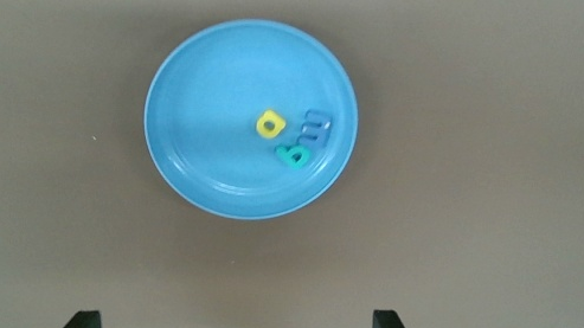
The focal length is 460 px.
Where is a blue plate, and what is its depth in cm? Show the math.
Pixel: (238, 70)
Edges: (145, 119), (357, 119)
Span in pixels = 357 - 145 = 212 px
Real span: about 19.6 cm
Distance from the camera = focal length * real span / span in pixels = 460 * 19.6 / 212 = 42.5 cm
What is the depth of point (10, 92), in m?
0.426
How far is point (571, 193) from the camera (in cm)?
50.6
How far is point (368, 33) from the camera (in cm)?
42.3
